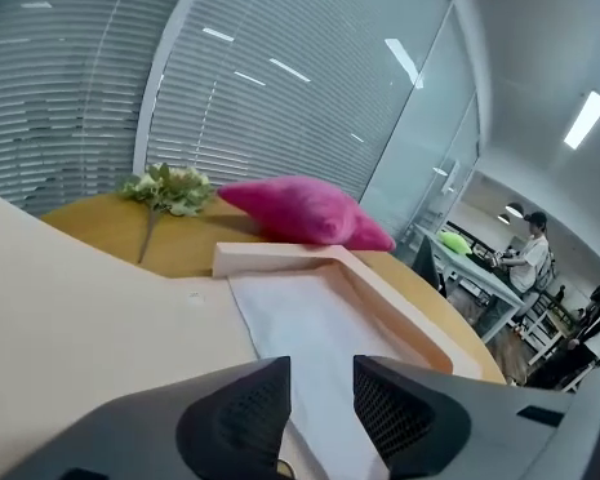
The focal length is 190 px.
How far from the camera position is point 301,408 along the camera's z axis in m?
0.14

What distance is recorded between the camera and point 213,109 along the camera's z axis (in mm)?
560

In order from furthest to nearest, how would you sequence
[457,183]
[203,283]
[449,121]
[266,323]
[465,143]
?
1. [457,183]
2. [465,143]
3. [449,121]
4. [203,283]
5. [266,323]

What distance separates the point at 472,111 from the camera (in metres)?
1.48

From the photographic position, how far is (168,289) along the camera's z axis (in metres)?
0.22

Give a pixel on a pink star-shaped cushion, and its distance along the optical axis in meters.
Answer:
[302,209], 0.345 meters

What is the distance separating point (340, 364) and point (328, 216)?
21.4 centimetres

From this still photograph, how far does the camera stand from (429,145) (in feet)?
4.42

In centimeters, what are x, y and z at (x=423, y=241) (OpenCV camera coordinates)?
(76.4, -0.3, 106.8)

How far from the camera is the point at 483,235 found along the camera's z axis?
3.07m

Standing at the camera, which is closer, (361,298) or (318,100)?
(361,298)

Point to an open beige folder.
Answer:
(48, 321)

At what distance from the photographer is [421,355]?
0.20m

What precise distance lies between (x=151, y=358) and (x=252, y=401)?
0.16 metres

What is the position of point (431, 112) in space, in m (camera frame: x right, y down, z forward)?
(0.927, -0.969, 1.134)

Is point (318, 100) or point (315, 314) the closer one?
point (315, 314)

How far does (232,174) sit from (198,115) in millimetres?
240

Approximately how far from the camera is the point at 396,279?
50.0cm

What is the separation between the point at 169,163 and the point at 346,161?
0.80 meters
